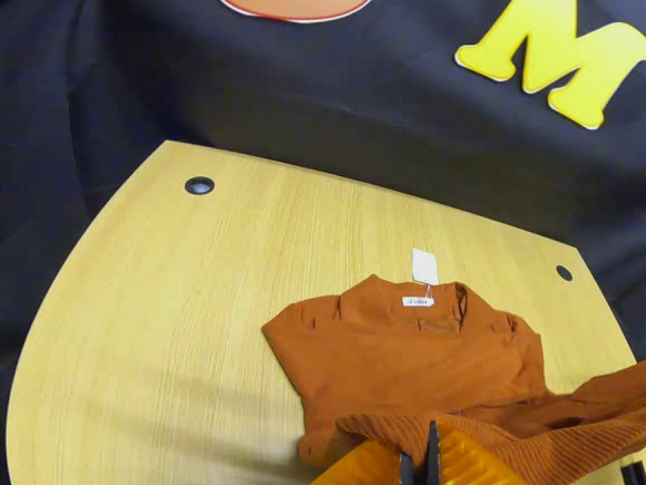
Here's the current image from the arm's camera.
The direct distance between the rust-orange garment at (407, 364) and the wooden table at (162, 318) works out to 31.2 cm.
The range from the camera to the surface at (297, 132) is 67.7 cm.
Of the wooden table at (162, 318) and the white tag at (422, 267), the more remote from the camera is the white tag.
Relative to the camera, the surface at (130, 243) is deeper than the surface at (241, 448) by 17.8 cm.
